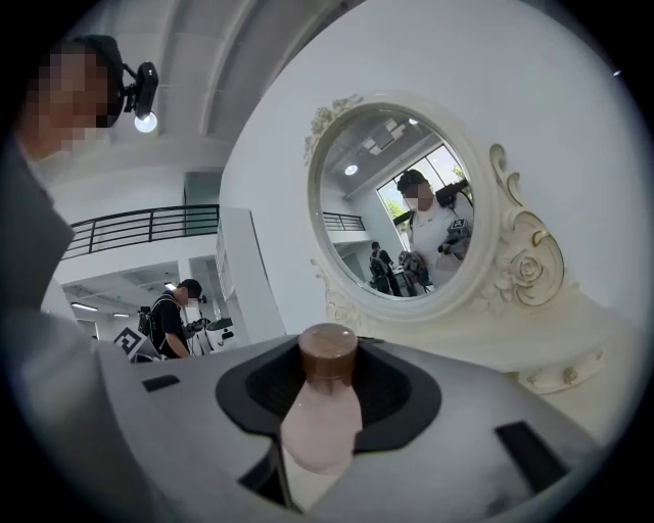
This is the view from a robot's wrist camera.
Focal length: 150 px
> Given the point at (191, 275) and the point at (277, 155), return the one farther from the camera.
the point at (191, 275)
> What distance is the point at (315, 310) from the camera at, in inches?
approx. 28 in
> Camera-wise, the point at (367, 146) or the point at (270, 268), which is closer?
the point at (367, 146)
> How far would I have to move to get from the point at (191, 275) to the point at (349, 159) in a straight line, in inches?
approx. 133 in
> Tell me whether the point at (349, 159) is closer to the camera than the point at (414, 251). True or false?
false
> In the actual world, the point at (414, 251) is how far from the point at (315, 310), in inches?
approx. 20 in
> Based on this photo, what's the distance between the point at (270, 268) and the point at (367, 146), in inches?
approx. 37 in
